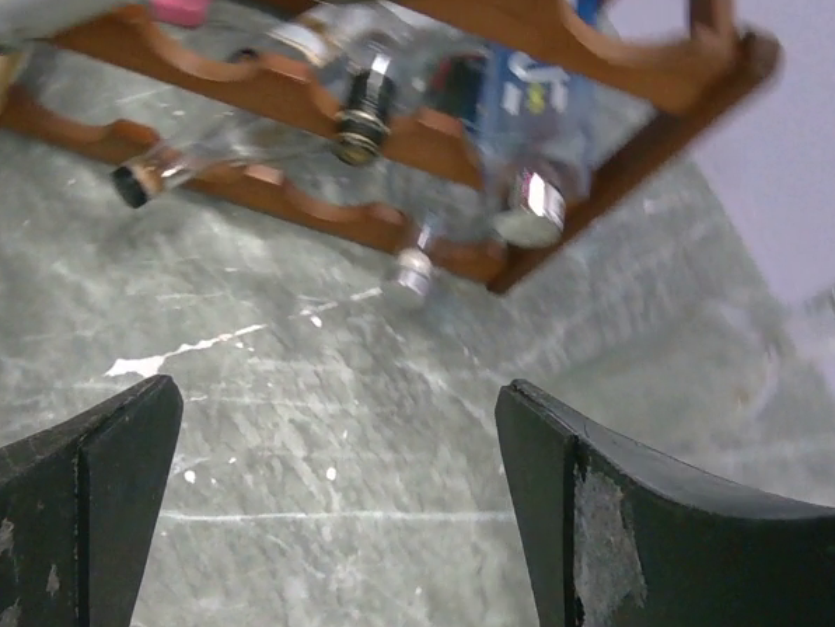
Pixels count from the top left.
Query: For the rack at (694, 73) to come early in a sideways sweep across the picture, which side should the sweep start on, right or left?
Result: Right
Query: To close the horizontal gap between the blue label at (530, 87) and the gripper by moving only the blue label at (530, 87), should it be shifted left or right?
Result: Left
